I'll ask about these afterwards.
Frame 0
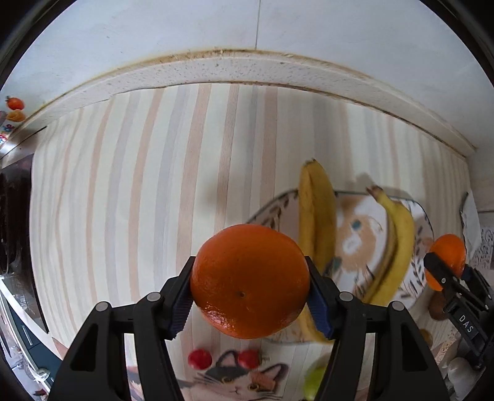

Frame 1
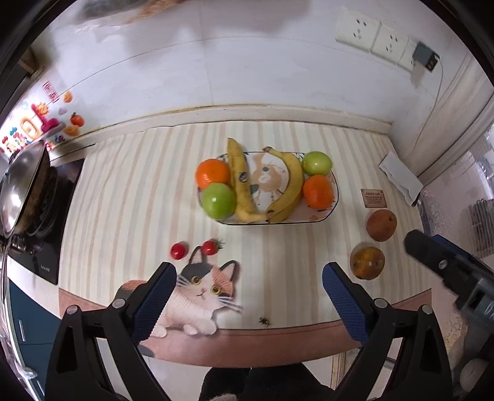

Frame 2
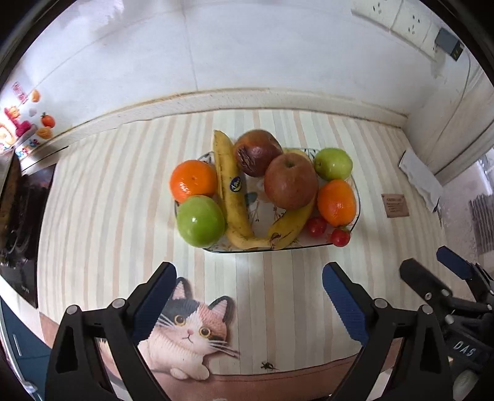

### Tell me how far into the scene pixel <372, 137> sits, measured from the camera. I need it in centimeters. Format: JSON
{"result_cm": 34.8}

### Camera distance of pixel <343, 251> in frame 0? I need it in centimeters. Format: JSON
{"result_cm": 18.0}

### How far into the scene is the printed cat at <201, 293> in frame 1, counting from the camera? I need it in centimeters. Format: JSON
{"result_cm": 29.9}

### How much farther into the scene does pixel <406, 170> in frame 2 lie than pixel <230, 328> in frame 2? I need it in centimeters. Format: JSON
{"result_cm": 8.7}

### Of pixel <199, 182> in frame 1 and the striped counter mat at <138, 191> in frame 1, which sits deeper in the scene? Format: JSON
{"result": "striped counter mat at <138, 191> in frame 1"}

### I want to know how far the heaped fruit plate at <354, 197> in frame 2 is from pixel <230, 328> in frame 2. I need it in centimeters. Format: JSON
{"result_cm": 24.3}

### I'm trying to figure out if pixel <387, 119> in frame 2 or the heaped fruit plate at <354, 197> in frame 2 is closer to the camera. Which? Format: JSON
{"result": "heaped fruit plate at <354, 197> in frame 2"}

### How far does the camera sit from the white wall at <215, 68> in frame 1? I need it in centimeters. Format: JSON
{"result_cm": 32.0}

